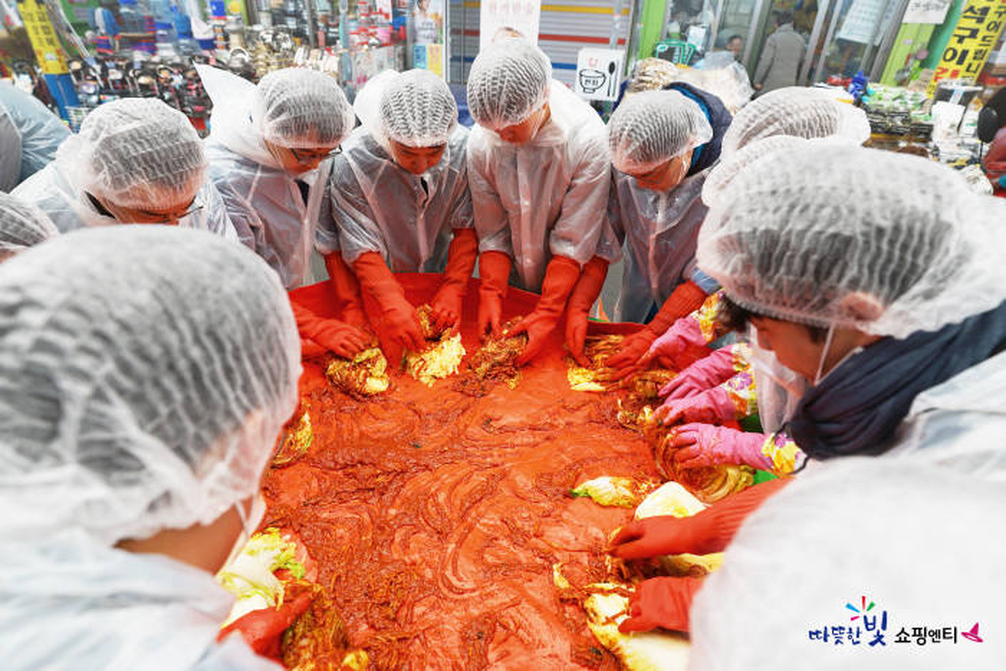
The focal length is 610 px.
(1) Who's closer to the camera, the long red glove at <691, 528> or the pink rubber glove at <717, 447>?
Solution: The long red glove.
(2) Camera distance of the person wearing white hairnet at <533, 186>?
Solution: 160.3 cm.
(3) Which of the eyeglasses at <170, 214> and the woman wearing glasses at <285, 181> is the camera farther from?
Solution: The woman wearing glasses.
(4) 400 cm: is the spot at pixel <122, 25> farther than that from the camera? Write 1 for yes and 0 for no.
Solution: 0
